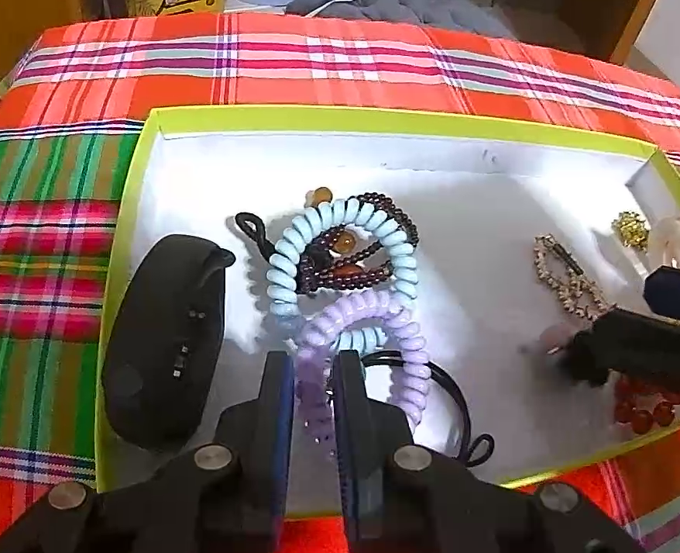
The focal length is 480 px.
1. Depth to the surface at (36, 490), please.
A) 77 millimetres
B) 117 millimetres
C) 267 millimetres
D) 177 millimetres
B
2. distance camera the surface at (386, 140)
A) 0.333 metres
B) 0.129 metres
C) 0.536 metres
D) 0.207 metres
D
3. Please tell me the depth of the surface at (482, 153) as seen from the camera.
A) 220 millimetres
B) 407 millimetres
A
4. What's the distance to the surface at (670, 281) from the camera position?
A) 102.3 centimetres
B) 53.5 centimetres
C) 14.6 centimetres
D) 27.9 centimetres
C
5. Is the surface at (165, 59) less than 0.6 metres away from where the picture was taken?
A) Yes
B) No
A
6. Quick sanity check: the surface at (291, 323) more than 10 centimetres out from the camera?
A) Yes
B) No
A
